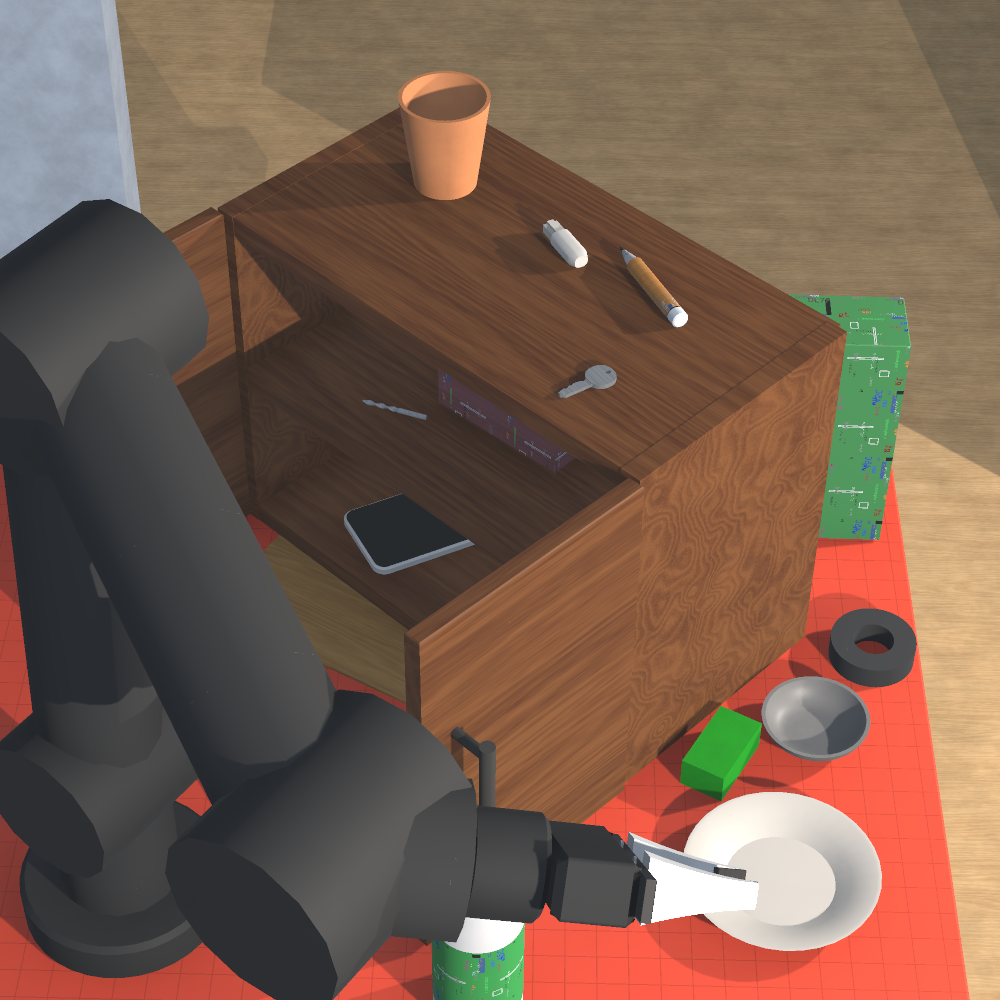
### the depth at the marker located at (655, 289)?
roughly 1.66 meters

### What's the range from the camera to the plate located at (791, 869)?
roughly 1.69 meters

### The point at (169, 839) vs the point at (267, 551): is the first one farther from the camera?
no

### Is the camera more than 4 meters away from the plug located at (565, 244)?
no

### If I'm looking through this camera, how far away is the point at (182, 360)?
roughly 1.31 meters

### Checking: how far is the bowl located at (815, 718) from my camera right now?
roughly 1.80 meters

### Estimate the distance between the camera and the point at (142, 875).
roughly 1.60 meters

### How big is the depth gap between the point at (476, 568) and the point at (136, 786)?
roughly 0.37 meters

